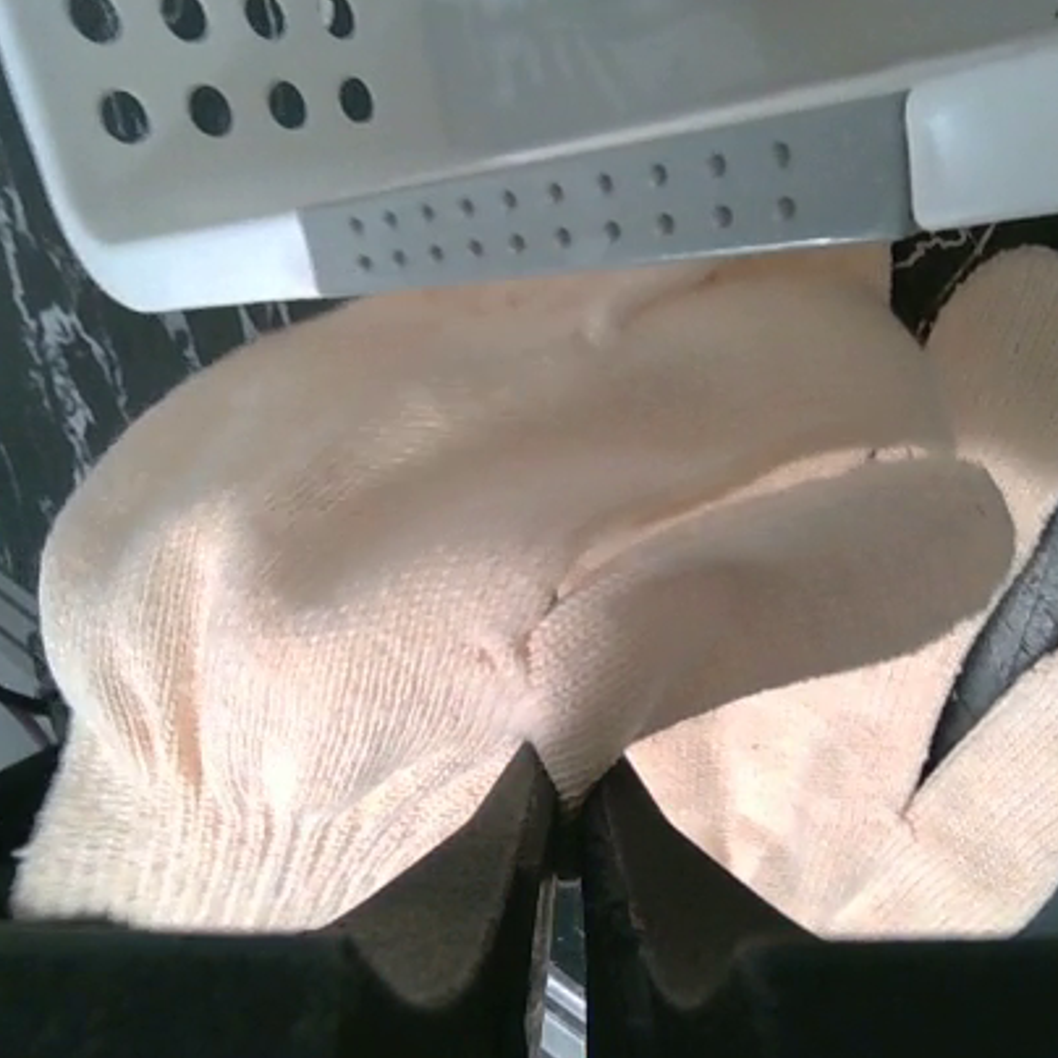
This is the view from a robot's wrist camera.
### What is the real-world size of the glove seen at 441,530 at its longest? Roughly is fine.
approx. 15 centimeters

